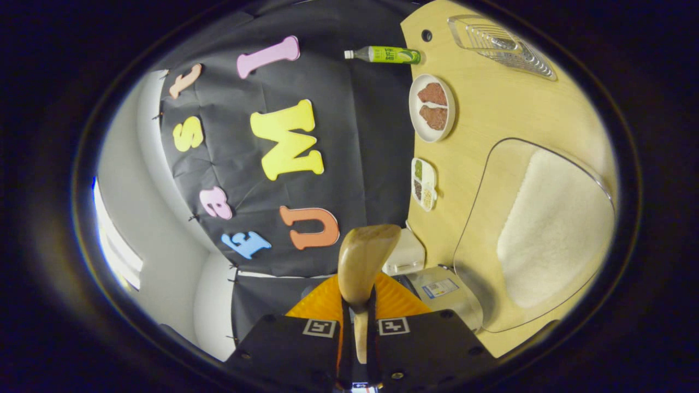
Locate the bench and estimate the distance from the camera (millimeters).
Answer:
[480, 109], 207 millimeters

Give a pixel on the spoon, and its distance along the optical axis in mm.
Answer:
(361, 261), 88 mm

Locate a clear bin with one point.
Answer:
(540, 234)

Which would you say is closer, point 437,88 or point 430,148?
point 437,88

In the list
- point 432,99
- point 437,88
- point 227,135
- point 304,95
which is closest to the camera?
point 437,88

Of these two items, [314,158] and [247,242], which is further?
[247,242]

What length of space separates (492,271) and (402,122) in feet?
2.027

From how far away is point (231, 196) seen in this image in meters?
0.804

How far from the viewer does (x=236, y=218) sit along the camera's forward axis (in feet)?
2.836

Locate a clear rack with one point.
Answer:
(499, 46)

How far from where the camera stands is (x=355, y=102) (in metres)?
0.552

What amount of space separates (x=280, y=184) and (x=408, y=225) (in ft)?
2.008

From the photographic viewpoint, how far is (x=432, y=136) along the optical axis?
0.388 m

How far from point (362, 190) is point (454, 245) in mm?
474

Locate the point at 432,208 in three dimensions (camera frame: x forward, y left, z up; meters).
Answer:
(0.496, -0.245, -0.028)

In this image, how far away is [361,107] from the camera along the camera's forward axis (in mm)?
565

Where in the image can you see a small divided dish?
(424, 184)

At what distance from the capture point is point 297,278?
1.041 meters

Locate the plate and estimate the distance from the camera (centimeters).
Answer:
[432, 107], 35.0 centimeters

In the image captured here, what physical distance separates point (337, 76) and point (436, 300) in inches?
30.19

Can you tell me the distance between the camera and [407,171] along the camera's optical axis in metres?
0.704

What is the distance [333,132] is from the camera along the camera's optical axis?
63.1 centimetres

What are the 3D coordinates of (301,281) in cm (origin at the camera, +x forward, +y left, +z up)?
(105.1, 34.7, -63.2)
